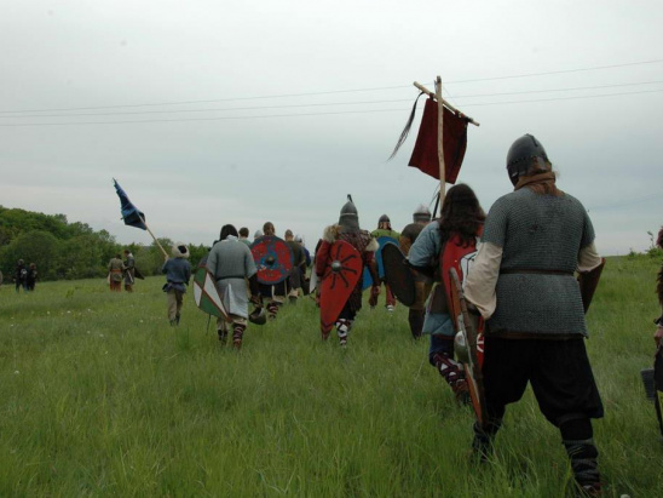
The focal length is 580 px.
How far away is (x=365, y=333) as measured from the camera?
23.8 feet

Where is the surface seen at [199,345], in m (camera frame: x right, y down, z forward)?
(-1.51, 1.10, 6.60)

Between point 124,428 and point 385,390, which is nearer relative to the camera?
point 124,428

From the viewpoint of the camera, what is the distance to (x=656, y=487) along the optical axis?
2.51m

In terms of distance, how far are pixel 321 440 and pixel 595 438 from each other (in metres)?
1.46

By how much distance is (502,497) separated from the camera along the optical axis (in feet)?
7.61

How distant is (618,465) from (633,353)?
331 centimetres

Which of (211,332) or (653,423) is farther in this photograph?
(211,332)

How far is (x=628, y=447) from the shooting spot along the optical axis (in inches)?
115

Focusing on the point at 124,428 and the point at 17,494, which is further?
the point at 124,428

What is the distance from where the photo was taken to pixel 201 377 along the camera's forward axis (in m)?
4.67

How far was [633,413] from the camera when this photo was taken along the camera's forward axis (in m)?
3.40

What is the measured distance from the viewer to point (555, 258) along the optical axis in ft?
8.39

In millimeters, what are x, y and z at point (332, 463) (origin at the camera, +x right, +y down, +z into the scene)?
(3, 1001, 2724)

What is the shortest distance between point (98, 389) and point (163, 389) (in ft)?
1.79

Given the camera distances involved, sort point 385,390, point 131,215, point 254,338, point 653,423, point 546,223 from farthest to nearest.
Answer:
1. point 131,215
2. point 254,338
3. point 385,390
4. point 653,423
5. point 546,223

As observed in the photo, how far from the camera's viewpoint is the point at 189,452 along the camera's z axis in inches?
119

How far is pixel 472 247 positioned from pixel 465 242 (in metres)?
0.07

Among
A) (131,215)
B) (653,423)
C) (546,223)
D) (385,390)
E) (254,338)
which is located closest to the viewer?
(546,223)

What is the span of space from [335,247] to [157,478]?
384 cm

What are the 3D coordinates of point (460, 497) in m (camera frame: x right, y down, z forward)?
(0.53, 1.02, 2.41)

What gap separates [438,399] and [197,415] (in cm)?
164

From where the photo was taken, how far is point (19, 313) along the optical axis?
1236cm
